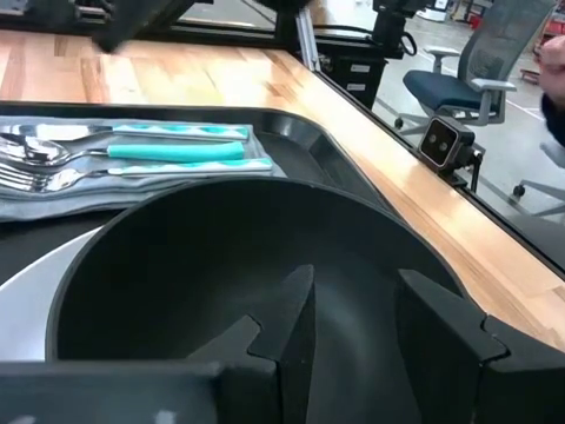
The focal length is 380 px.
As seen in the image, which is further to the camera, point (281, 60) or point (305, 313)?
point (281, 60)

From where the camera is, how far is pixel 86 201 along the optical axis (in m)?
0.241

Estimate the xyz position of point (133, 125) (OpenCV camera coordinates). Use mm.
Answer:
(-111, -65, 299)

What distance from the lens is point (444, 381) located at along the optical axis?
69 millimetres

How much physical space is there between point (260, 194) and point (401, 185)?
0.481 feet

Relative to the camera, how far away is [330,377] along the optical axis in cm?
17.7

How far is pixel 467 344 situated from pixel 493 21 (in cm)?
159.1

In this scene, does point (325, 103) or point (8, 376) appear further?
point (325, 103)

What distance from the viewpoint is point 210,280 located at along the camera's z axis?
0.660ft

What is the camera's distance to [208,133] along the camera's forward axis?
30.8 cm

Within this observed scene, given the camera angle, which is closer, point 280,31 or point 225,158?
point 225,158

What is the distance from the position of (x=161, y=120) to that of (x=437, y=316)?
0.300m

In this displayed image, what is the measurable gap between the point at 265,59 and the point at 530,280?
1.328 feet

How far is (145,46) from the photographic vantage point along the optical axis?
17.97 inches

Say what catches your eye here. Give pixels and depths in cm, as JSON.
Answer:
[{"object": "spoon", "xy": [24, 147], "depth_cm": 26.3}, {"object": "fork", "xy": [5, 176], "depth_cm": 24.0}]

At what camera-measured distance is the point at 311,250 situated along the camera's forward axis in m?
0.212

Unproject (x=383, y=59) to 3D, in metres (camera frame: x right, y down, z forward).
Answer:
(0.147, -0.222, 0.542)

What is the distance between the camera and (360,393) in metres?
0.167
